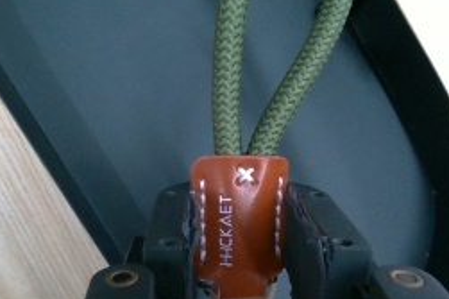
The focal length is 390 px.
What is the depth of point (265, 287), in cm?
9.8
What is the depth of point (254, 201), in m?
0.095
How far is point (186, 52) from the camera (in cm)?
17.9
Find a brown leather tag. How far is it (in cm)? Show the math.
Position in the image: (237, 181)
Edges: (239, 156), (239, 298)
Span in the image = 298 - 156 = 142 px
True span ≈ 3.5 cm
Depth = focal length * true span / span in the image = 390 * 3.5 / 142 = 9.6 cm
